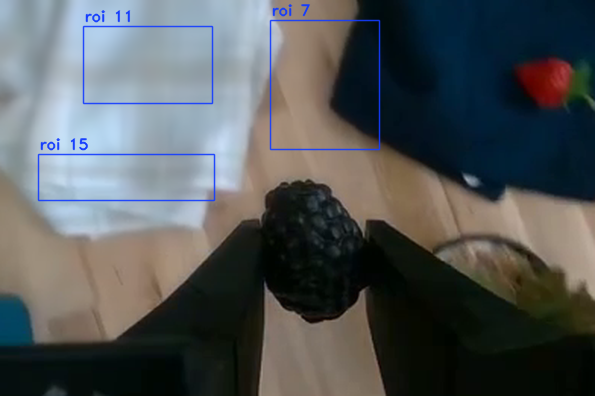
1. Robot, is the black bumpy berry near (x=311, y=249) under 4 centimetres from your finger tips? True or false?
True
